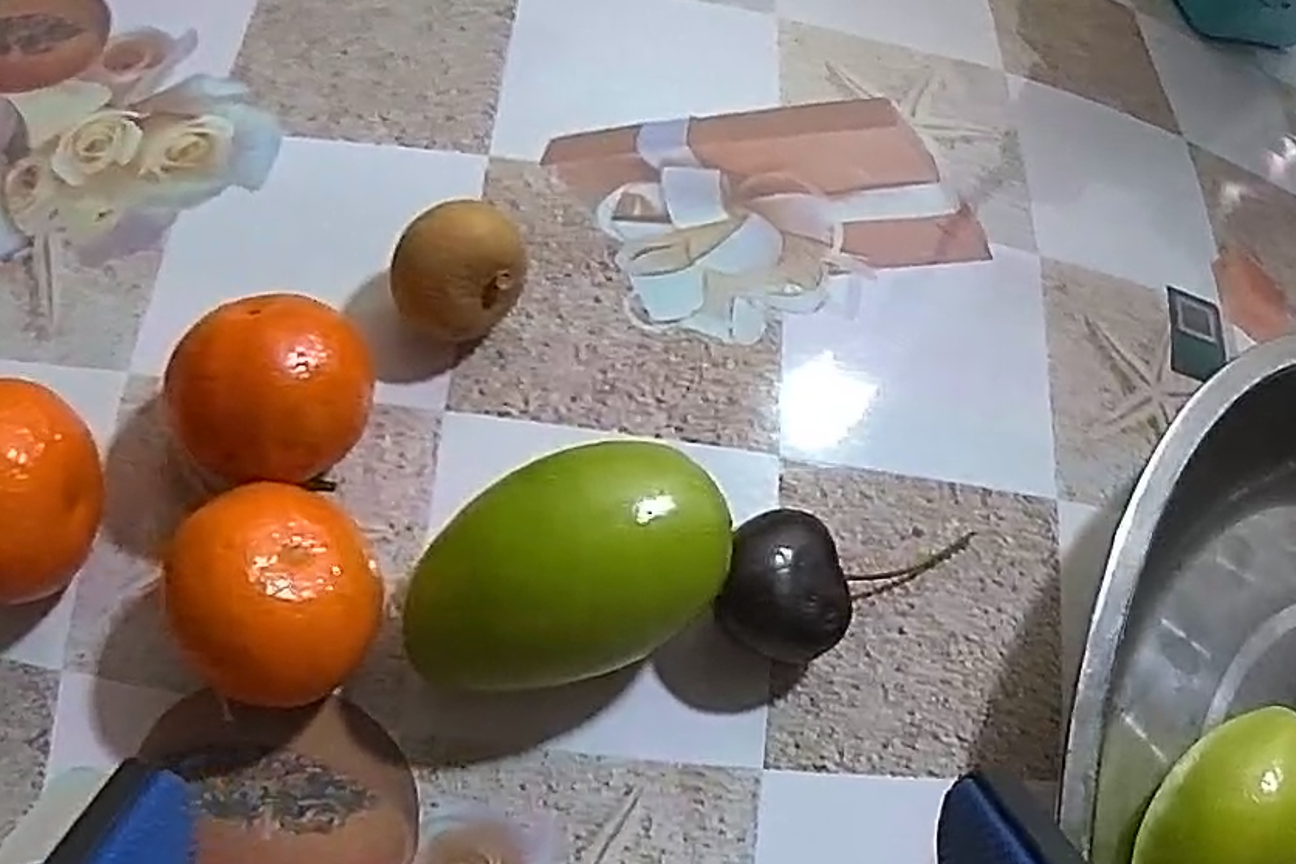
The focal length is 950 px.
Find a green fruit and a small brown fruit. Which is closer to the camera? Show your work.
Green fruit: pixel (579, 562), depth ≈ 14.5 cm
Small brown fruit: pixel (459, 260), depth ≈ 16.9 cm
Comparison: 14.5 < 16.9
Answer: green fruit
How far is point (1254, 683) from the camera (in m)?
0.183
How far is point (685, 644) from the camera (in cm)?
17.6
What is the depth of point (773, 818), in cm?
16.7
